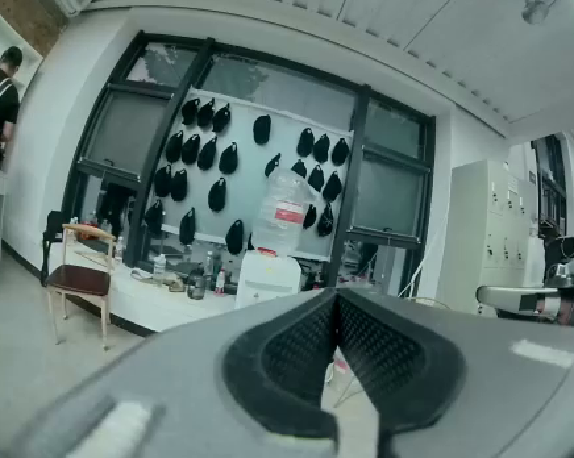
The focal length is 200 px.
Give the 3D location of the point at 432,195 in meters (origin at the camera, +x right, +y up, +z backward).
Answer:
(1.491, 0.308, -1.688)

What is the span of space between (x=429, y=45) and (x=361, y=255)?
2.180 metres

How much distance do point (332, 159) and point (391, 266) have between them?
1280 millimetres

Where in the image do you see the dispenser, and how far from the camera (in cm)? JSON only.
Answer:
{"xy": [265, 278], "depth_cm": 102.7}

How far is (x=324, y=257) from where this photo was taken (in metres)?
1.762

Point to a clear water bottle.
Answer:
[288, 207]

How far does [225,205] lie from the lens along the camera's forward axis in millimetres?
1677

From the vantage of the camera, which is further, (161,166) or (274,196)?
(161,166)

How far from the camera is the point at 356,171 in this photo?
5.365 feet

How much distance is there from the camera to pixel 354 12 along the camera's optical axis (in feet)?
3.374

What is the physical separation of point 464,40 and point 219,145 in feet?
7.871

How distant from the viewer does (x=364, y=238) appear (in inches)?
67.41

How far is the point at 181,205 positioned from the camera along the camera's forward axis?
1.656 metres

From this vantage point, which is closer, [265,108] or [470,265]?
[470,265]

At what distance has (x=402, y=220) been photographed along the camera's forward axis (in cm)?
176.8

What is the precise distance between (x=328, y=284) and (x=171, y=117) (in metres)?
1.956

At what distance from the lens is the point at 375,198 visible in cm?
172.5

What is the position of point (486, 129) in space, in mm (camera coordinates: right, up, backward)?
(2404, 1152, -1464)

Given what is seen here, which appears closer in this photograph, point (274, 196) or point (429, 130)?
point (274, 196)
